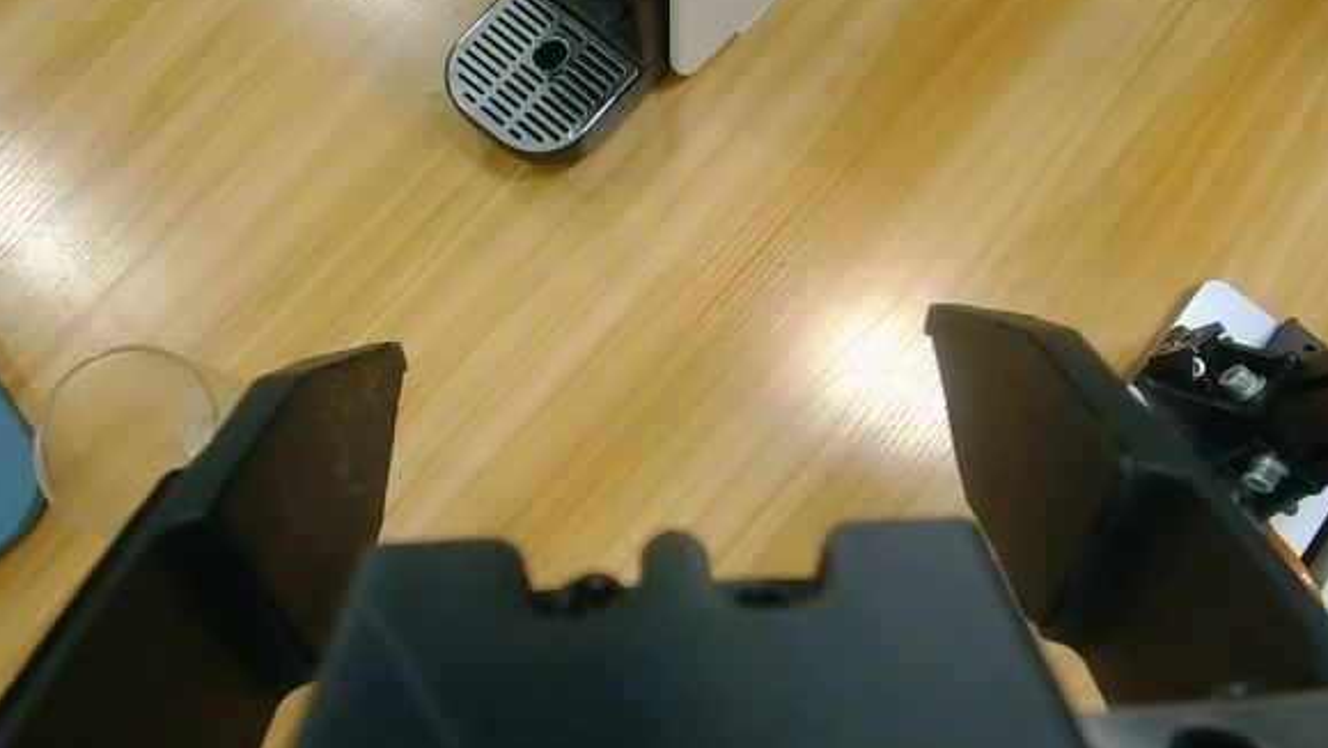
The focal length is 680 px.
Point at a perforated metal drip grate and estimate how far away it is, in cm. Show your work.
Pixel: (533, 76)
Endpoints: (471, 29), (594, 124)
Size in pixels = √((594 - 471)² + (124 - 29)²) = 155 px
True size ≈ 8.2 cm
Depth = focal length × true size / size in pixels = 680 × 8.2 / 155 = 36.0 cm
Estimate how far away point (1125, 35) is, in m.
0.371
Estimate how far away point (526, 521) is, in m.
0.332
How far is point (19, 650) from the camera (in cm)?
32.2
